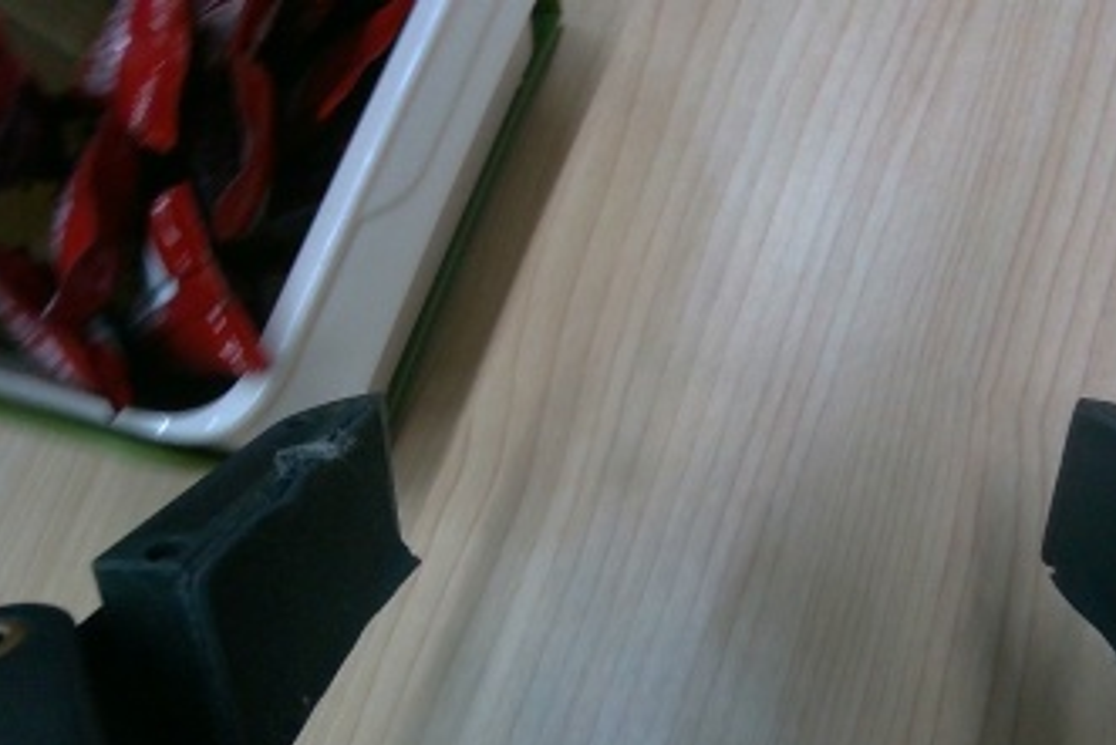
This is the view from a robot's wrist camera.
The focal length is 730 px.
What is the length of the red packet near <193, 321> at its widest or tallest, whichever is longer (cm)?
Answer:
2.6 centimetres
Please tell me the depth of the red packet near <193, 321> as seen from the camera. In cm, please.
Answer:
11.5 centimetres
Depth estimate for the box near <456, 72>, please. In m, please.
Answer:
0.139 metres
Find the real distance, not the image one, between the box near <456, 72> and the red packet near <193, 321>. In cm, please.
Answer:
6.6 centimetres
